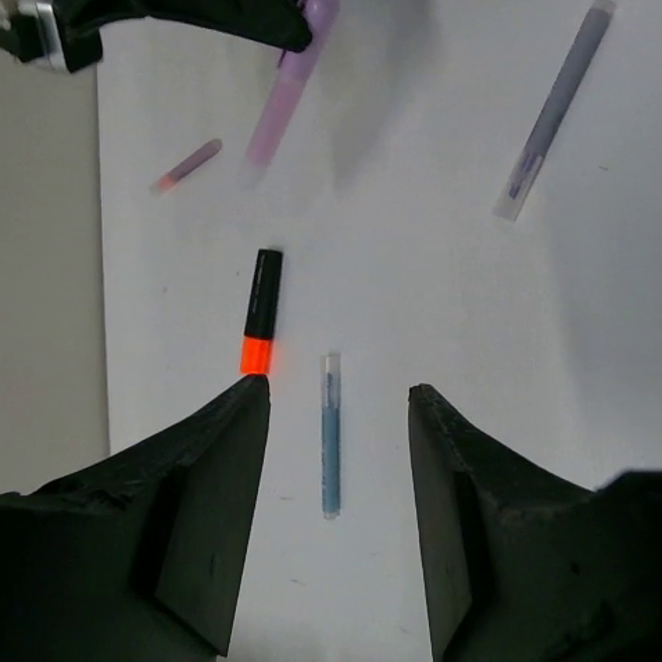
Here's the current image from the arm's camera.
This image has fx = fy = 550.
To center on the thin purple pen at column 206, row 154, the arm must translate left.
In the pointing direction, the distance still to close between the jaws and the grey pen at column 597, row 20 is 220 millimetres.
For the fingertips to be even with the thin purple pen at column 206, row 154, the arm must advance 381 millimetres.
For the fingers to line up with the grey pen at column 597, row 20, the hand should shift 127 millimetres to the right.
The forward distance from the fingertips along the gripper's axis to the pink marker at column 294, row 72 is 206 millimetres.
